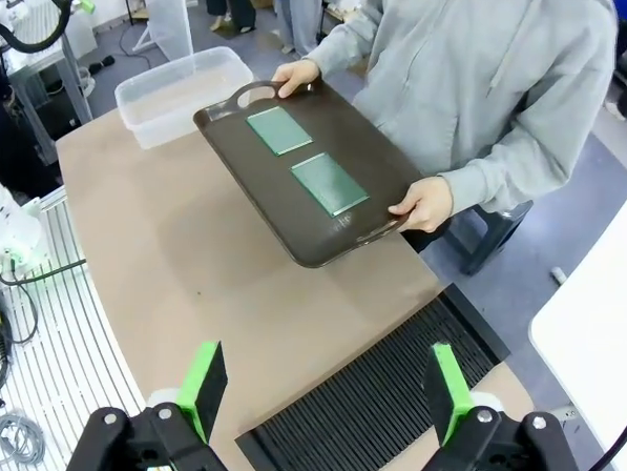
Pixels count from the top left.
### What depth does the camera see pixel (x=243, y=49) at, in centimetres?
Around 240.9 cm

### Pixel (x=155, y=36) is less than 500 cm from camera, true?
Yep

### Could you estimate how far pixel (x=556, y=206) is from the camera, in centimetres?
Around 193.2 cm

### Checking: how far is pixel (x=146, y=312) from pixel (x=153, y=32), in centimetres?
Around 245.4 cm

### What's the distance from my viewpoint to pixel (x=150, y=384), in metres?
Around 0.587 m

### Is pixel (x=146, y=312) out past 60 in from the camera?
Nope

